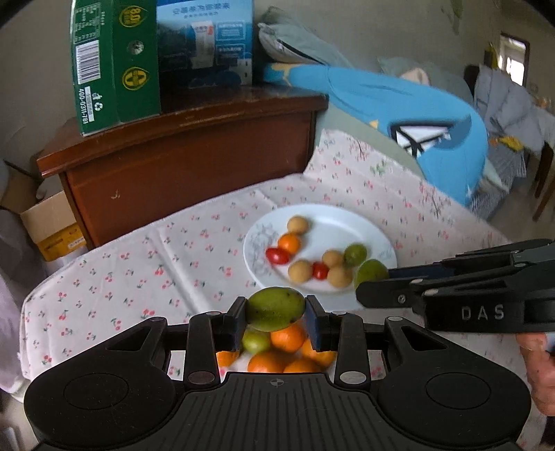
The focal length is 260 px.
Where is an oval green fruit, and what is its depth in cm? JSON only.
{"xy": [274, 307], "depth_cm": 14.3}
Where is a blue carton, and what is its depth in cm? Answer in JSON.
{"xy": [205, 38], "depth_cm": 43.1}
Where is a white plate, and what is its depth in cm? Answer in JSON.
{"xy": [336, 227], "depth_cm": 38.9}
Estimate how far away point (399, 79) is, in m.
0.323
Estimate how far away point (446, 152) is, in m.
0.301
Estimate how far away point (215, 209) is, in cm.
41.5
